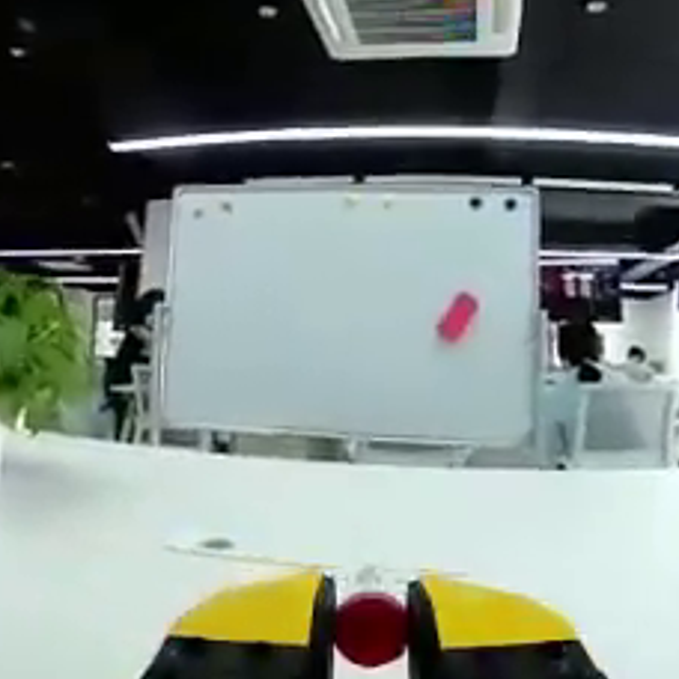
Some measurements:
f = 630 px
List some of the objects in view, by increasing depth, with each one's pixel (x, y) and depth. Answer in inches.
1. whiteboard: [403, 311], 56.5 in
2. computer monitor: [567, 290], 131.3 in

